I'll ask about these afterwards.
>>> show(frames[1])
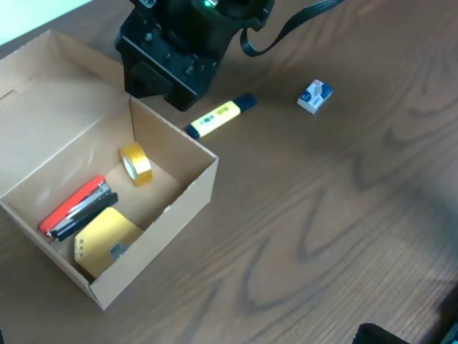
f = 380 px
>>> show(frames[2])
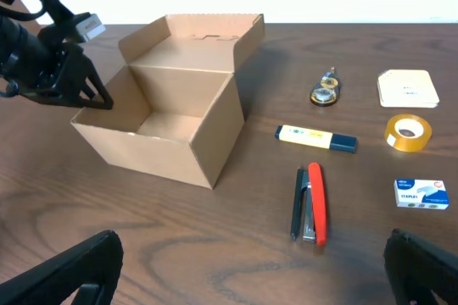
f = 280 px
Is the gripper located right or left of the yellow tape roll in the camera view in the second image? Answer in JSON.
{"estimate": "left"}
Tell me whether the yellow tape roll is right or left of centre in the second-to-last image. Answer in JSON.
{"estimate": "left"}
